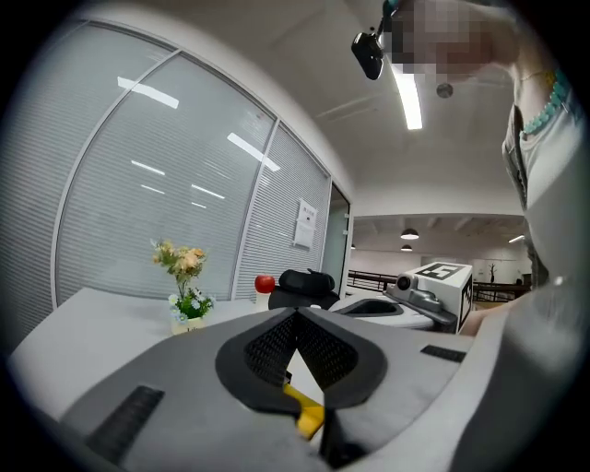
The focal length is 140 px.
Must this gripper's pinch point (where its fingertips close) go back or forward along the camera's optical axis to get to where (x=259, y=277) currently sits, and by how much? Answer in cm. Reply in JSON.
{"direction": "forward", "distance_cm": 40.8}

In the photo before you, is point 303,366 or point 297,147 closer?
point 303,366

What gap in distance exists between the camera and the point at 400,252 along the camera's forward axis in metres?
4.38

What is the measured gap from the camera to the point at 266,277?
52.4 centimetres

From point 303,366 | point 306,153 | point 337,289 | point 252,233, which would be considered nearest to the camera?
point 303,366

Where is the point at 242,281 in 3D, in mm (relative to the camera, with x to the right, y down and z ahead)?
(-393, 327, 950)

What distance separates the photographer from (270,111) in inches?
41.32

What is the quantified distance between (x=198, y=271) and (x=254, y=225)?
61.3cm

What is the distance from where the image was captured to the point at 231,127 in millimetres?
827

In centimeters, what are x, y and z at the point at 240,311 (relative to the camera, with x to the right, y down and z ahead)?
(-32.8, 42.9, 71.5)

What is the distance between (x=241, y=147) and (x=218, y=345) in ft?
3.90

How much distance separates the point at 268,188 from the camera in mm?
1126

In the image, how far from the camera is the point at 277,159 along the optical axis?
119.5 cm

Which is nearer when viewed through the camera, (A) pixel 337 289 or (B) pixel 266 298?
(B) pixel 266 298

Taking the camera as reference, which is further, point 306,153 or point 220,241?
point 306,153

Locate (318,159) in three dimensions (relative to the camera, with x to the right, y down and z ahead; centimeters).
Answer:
(27.7, -100.6, 164.7)

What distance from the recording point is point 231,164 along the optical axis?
0.86m

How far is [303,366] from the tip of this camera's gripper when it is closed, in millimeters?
444

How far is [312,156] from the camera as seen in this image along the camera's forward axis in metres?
1.59

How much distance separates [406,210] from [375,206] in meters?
0.57

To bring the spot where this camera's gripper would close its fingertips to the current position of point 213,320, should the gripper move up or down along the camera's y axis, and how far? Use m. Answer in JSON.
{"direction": "down", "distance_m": 0.339}

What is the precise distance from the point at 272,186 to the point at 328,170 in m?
1.09

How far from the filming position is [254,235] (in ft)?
3.40

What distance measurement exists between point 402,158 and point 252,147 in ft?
10.00

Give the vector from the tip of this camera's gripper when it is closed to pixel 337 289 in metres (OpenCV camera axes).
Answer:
(0.730, 0.908, 2.263)

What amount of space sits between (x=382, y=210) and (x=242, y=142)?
2497 mm

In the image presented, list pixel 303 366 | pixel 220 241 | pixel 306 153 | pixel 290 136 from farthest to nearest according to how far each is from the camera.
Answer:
pixel 306 153
pixel 290 136
pixel 220 241
pixel 303 366
